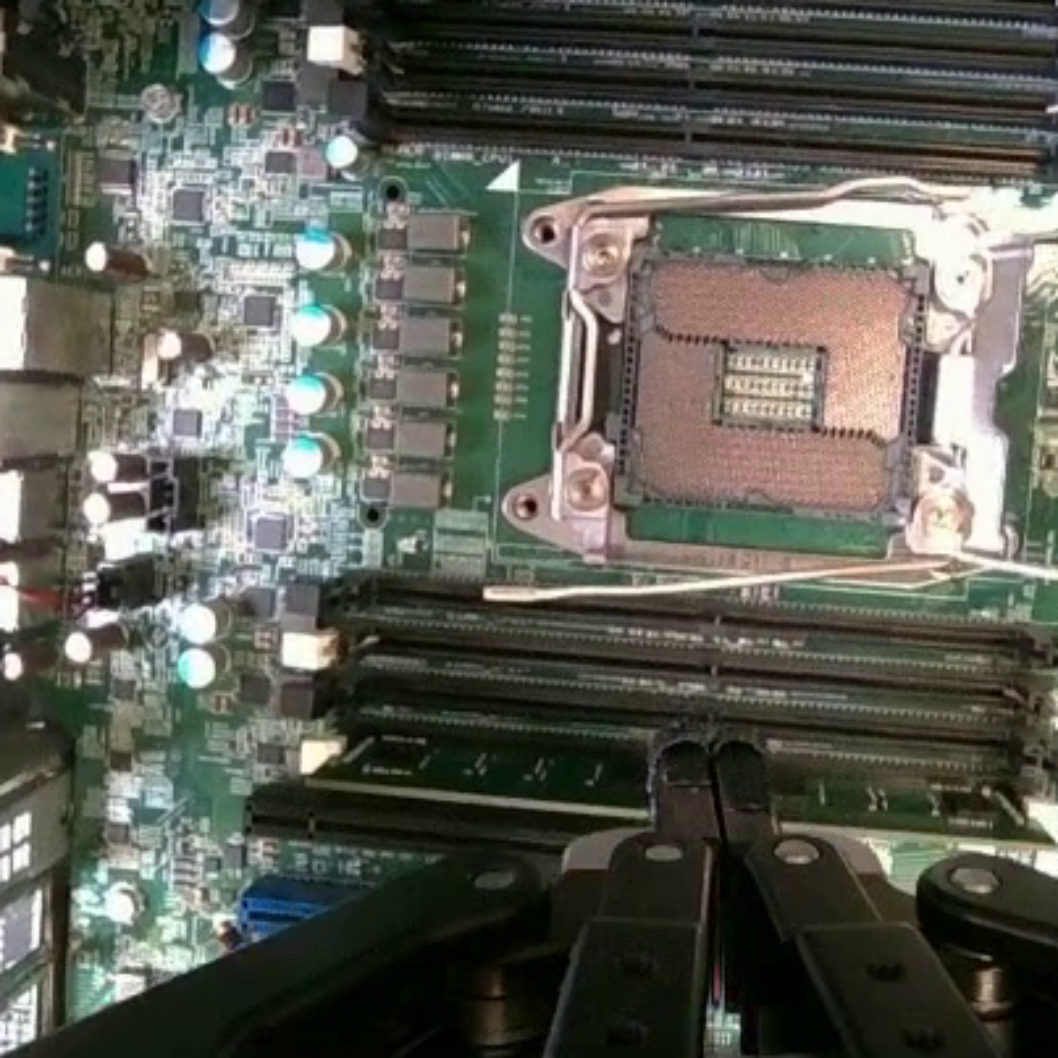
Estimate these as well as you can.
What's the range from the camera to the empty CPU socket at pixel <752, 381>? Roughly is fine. 0.21 meters.
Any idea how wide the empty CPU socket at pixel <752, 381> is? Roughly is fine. 0.06 meters.
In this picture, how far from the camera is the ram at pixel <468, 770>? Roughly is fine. 0.19 meters.
